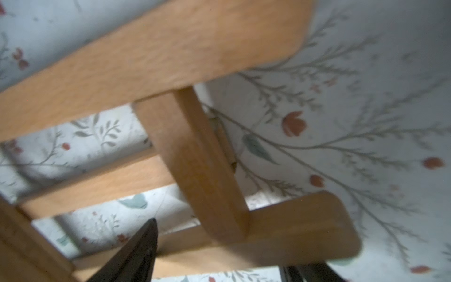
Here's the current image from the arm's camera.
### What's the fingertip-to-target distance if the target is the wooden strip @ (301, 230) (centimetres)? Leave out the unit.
5.3

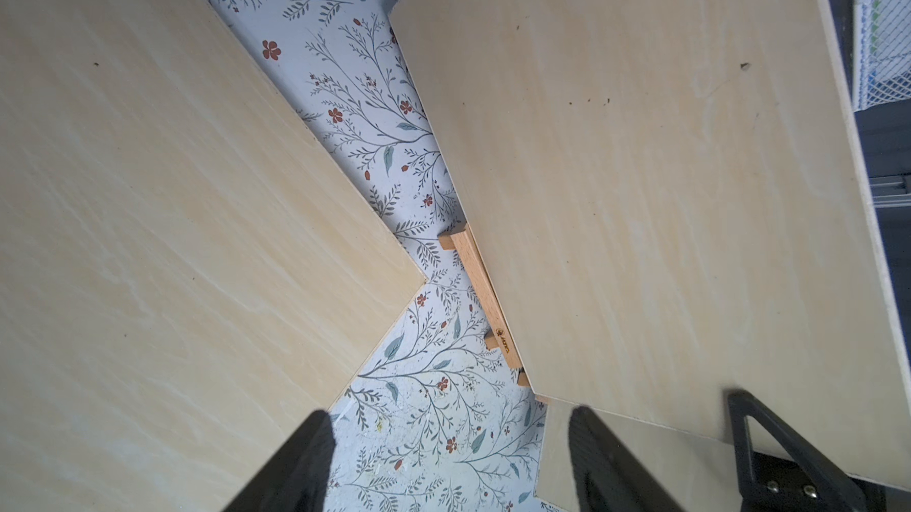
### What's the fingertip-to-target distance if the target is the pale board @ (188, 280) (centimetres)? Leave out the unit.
22.5

